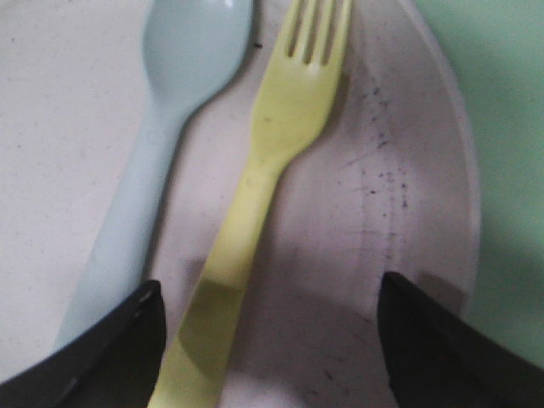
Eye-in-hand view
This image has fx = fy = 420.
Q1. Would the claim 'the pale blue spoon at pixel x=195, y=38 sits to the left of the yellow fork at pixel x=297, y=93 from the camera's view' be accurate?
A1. Yes

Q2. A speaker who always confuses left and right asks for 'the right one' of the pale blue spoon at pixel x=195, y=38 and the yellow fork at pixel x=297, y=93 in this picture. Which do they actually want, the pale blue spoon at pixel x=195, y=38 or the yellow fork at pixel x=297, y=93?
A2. The pale blue spoon

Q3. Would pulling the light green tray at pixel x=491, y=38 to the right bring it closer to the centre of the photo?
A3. No

